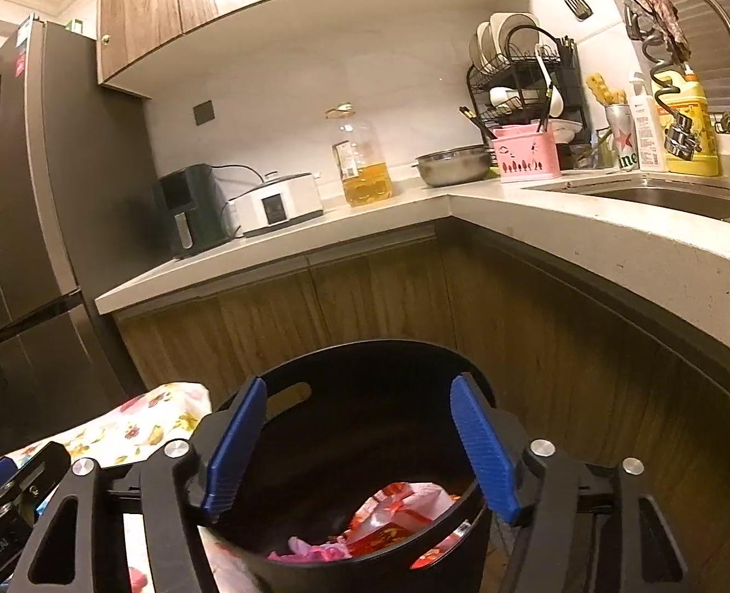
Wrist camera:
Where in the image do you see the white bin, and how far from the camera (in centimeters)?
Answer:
not found
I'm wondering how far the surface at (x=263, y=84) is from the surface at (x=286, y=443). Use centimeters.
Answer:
about 129.0 cm
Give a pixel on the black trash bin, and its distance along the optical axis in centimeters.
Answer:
(x=359, y=559), 11.4 cm
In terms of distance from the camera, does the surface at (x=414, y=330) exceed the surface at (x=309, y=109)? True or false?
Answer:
false
